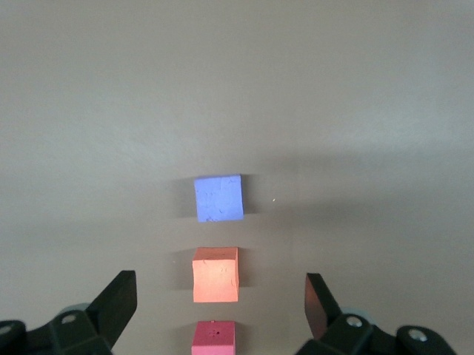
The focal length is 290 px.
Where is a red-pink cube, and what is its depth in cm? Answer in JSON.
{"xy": [214, 337], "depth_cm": 42.3}
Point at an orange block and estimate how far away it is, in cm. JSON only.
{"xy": [215, 274], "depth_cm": 39.6}
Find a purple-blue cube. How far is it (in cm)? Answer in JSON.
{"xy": [220, 198], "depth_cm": 38.4}
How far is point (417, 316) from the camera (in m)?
0.459
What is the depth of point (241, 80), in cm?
42.5
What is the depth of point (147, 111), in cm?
42.9
